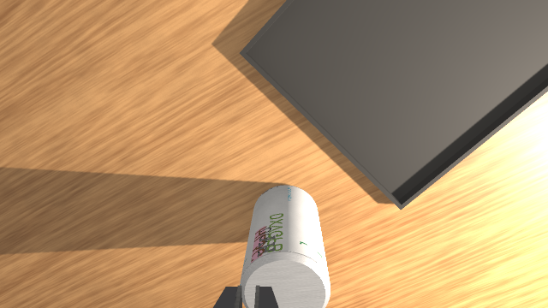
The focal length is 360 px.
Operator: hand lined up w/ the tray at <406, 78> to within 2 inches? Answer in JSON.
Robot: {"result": false}
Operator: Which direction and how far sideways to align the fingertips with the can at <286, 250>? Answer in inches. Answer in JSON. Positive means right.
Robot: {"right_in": 0.7}
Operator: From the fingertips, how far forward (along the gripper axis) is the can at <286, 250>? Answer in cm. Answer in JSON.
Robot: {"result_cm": 9.3}
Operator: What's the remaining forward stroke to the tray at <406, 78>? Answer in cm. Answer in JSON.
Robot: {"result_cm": 20.3}
